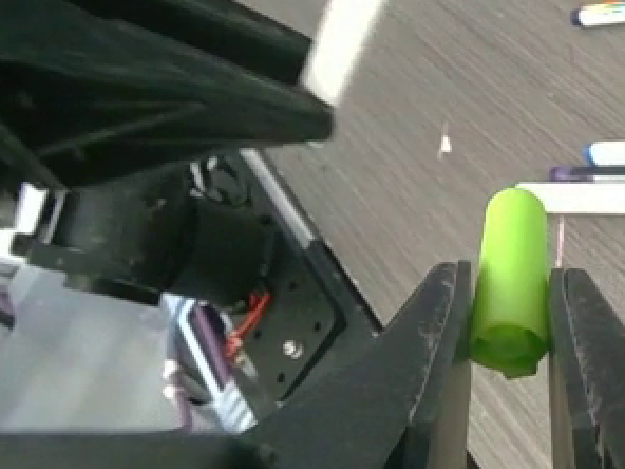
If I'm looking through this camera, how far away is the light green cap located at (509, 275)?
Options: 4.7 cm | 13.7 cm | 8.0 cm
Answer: 13.7 cm
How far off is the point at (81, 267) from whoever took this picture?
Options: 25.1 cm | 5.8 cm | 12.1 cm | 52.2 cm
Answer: 52.2 cm
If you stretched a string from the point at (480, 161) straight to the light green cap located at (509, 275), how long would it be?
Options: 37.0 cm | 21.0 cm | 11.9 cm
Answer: 37.0 cm
